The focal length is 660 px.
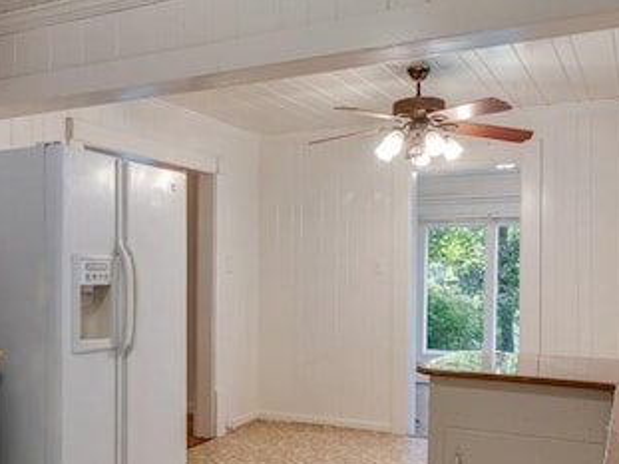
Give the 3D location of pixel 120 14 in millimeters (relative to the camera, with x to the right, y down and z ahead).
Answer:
(-767, -867, 2733)

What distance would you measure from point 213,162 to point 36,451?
111 inches

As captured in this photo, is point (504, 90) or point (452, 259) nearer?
point (504, 90)

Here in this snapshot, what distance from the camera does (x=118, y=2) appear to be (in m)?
2.72

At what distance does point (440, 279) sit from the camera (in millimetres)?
7740

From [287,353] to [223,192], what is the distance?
4.70 feet

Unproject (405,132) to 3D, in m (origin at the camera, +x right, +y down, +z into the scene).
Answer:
(0.51, -0.52, 3.65)

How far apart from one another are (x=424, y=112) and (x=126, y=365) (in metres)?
1.95

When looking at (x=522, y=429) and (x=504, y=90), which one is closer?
(x=522, y=429)

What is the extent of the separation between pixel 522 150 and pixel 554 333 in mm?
1294

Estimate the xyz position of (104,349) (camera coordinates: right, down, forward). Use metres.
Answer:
(-0.87, 0.50, 2.73)

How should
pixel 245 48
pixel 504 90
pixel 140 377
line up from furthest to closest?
pixel 504 90, pixel 140 377, pixel 245 48

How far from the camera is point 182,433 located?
10.4 ft

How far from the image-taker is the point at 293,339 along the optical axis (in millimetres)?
5398

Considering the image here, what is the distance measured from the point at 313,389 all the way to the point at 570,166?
8.30 feet

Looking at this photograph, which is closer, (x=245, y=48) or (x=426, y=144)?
(x=245, y=48)

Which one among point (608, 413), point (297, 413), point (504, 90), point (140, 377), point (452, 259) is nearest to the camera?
point (608, 413)

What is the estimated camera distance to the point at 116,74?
8.88ft

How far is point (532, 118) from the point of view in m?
4.74

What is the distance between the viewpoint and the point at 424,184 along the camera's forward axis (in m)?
7.64

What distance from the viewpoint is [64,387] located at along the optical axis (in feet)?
8.29

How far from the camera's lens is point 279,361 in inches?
214

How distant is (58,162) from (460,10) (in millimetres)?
1560
